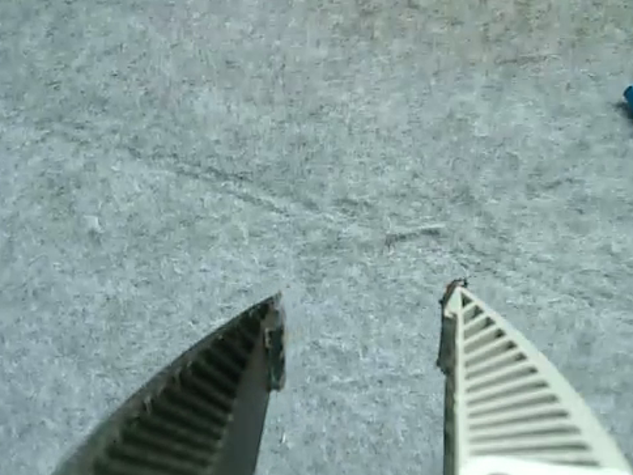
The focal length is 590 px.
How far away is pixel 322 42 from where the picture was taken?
233 mm

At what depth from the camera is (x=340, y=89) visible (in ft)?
0.748

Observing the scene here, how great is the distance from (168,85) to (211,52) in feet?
0.071

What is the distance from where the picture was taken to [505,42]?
0.227 meters

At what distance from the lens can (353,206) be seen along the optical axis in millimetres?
219

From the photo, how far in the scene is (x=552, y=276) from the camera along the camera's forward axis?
20.9 centimetres

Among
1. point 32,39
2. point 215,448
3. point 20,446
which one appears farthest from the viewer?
point 32,39

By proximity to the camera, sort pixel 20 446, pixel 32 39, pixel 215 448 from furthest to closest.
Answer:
pixel 32 39 → pixel 20 446 → pixel 215 448

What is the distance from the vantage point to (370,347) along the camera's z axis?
208mm

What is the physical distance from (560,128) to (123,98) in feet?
0.551

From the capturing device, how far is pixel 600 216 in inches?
8.34

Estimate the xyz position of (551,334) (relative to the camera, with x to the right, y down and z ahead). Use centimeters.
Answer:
(8.1, 3.3, 20.5)

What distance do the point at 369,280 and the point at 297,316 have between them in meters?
0.029

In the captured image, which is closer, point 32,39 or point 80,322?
point 80,322

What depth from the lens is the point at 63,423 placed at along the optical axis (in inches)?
8.31

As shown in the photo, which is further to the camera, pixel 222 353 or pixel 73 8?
pixel 73 8

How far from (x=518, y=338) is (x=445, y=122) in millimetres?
130

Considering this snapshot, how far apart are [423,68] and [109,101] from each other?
0.408 ft

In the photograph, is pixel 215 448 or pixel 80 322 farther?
pixel 80 322

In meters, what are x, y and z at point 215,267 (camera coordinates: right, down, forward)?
(-0.037, 0.011, 0.218)

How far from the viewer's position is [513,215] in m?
0.214

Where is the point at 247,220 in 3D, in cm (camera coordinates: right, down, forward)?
(-2.6, -0.6, 22.1)

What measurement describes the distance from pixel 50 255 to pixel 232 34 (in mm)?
111
